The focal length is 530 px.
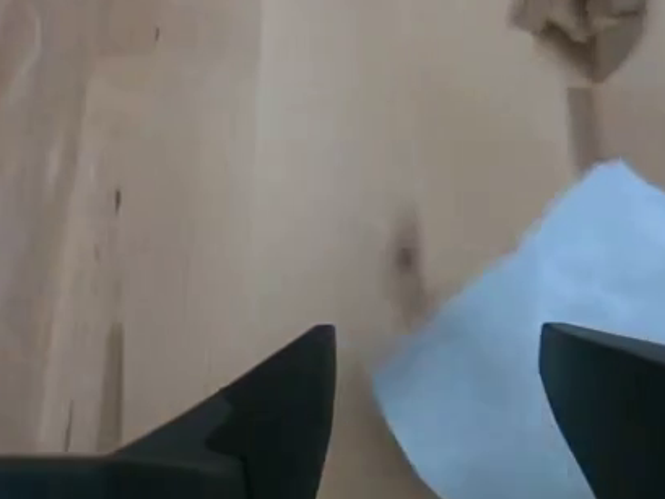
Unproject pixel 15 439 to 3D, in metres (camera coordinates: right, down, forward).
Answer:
(-0.070, 0.042, 0.123)

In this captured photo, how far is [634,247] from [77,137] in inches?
5.97

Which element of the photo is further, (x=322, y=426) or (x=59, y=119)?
(x=59, y=119)

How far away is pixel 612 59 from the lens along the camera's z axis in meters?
0.159

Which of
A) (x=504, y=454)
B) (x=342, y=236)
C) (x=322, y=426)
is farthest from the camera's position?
(x=342, y=236)

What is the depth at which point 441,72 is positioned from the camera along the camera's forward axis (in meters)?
0.155

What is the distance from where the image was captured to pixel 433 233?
0.141 meters

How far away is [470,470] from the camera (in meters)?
0.118

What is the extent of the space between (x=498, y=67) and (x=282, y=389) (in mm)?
124

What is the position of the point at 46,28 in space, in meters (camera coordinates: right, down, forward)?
(-0.078, -0.061, 0.153)

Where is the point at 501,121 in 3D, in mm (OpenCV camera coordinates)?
(50, -38, 151)

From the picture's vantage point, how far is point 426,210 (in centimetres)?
14.3

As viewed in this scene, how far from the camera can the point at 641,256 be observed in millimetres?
134

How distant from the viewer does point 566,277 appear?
0.132 metres

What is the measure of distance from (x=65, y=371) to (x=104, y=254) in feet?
0.094

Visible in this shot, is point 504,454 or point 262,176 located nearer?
point 504,454

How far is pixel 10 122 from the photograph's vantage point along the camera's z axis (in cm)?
14.5

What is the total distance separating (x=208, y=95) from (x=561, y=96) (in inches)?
4.10

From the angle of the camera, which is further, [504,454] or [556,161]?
[556,161]

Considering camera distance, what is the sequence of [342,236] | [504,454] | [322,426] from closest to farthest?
[322,426]
[504,454]
[342,236]

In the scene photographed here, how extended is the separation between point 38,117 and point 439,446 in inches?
5.19

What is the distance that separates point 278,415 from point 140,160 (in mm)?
93

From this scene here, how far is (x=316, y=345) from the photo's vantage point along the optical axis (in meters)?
0.095
